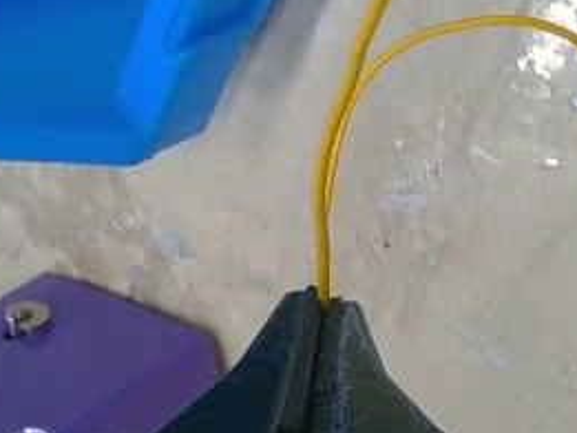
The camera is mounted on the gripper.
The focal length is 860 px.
Guess how far the spot at pixel 303,400 is from the lens. Report lengths in cm.
=> 9.7
Say which is nearer to the lens: the spot at pixel 527,425 or the spot at pixel 127,180.
=> spot at pixel 527,425
Report the depth value at the spot at pixel 502,149. Report lengths in cm.
=> 23.8
What's the camera's distance to the spot at pixel 531,164 in cm?
=> 23.4
